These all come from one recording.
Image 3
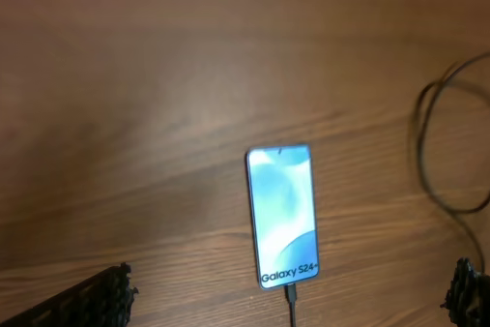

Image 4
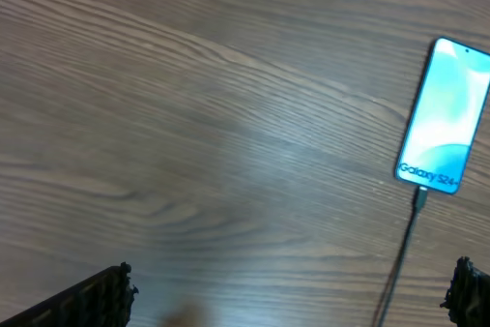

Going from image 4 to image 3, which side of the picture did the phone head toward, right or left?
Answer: Left.
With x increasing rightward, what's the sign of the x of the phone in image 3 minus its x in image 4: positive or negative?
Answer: Negative.
